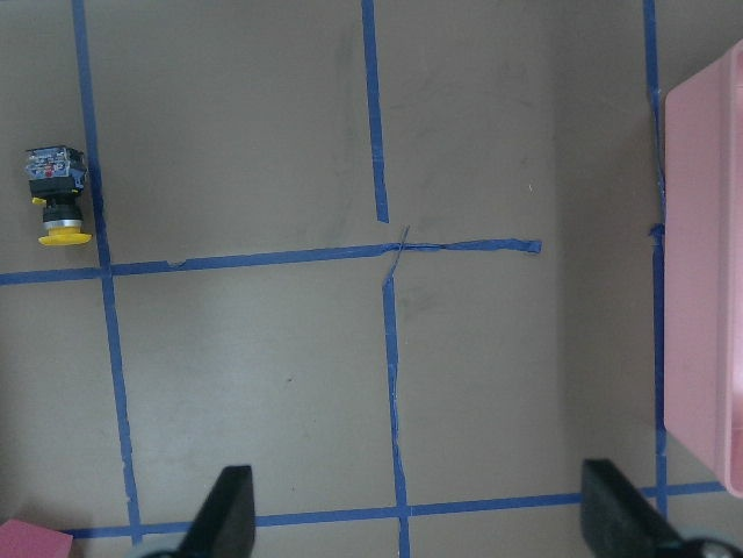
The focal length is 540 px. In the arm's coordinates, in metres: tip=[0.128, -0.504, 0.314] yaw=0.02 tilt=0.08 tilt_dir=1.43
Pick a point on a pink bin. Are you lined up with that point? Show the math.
Pink bin: at (705, 105)
Going straight down, the gripper lands at: (387, 337)
Gap right in the image ~ 0.234 m
Gap up in the image ~ 0.172 m
Image right, in the arm's axes = (cos(yaw), sin(yaw)) = (cos(0.02), sin(0.02)) = (1.000, 0.020)
Image up, in the arm's axes = (-sin(yaw), cos(yaw)) = (-0.020, 1.000)
Move = gap right * image right + gap up * image up = 0.234 * (1.000, 0.020) + 0.172 * (-0.020, 1.000) = (0.231, 0.177) m
Goal = tip + move = (0.128, -0.504) + (0.231, 0.177) = (0.359, -0.327) m
Length of the move = sqrt(0.231**2 + 0.177**2) = 0.291 m
Lined up (within 0.02 m)? 0.291 >= 0.02, so no
